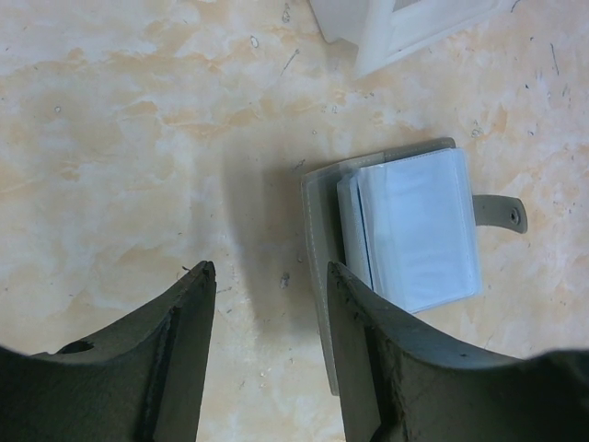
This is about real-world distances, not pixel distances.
Measure point (158, 272) to point (562, 392), straight line.
=> 18.2 centimetres
Report the depth value at point (250, 401).
=> 21.8 centimetres
Point (414, 42) is how far from point (384, 158)?
=> 6.6 centimetres
Tell me the distance between the camera and point (414, 42).
=> 21.6 centimetres
